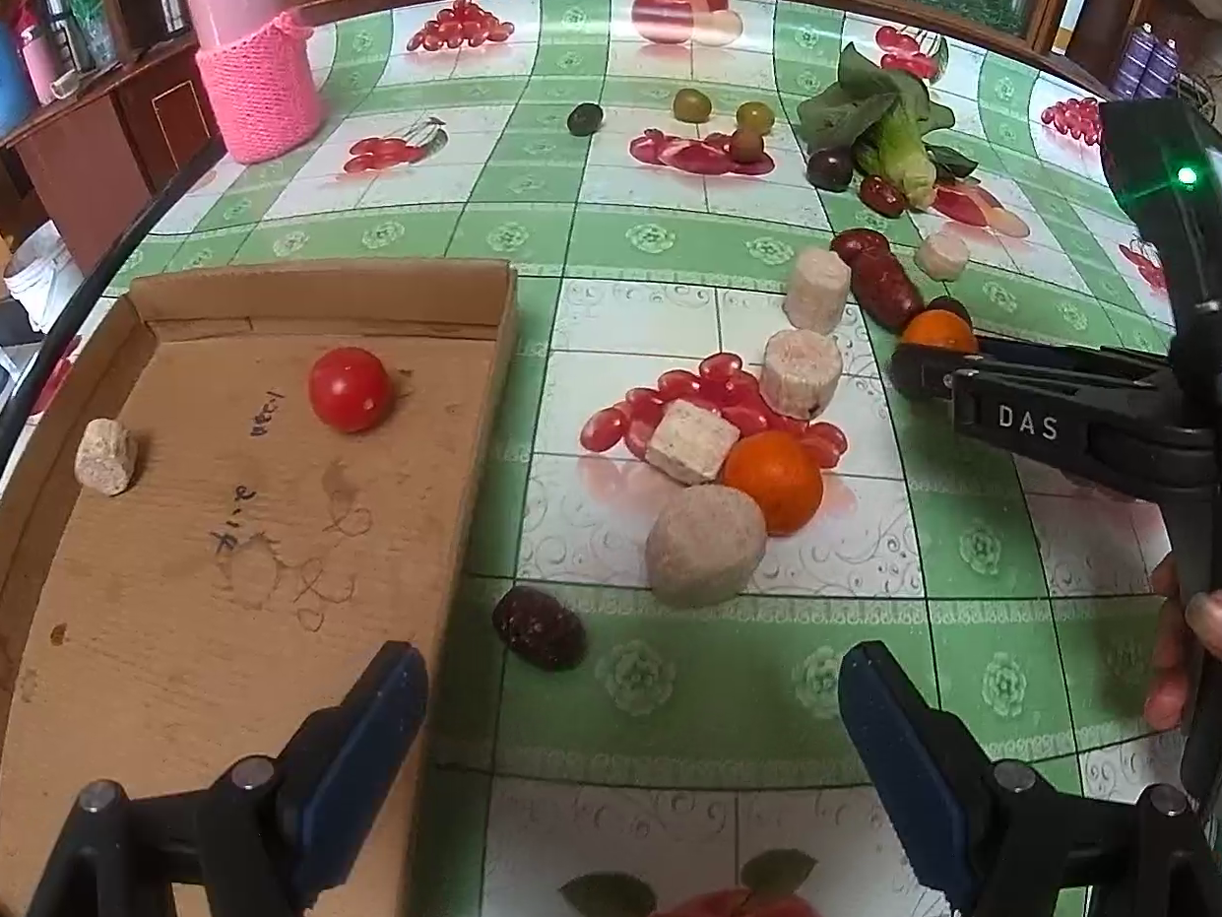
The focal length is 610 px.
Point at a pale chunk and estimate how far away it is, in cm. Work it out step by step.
Position in the image: (691, 442)
Edges: (671, 476), (709, 411)
Apparent span = sqrt((709 - 671)^2 + (476 - 411)^2) = 75 px
True span ≈ 2.4 cm
Distance = focal length * true span / apparent span = 610 * 2.4 / 75 = 19.5 cm
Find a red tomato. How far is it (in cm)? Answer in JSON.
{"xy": [347, 385], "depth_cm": 18.5}
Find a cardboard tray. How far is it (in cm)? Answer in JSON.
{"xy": [150, 638], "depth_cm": 15.4}
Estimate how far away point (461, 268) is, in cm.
20.0
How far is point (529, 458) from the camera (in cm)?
20.3
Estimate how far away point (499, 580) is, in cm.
18.0
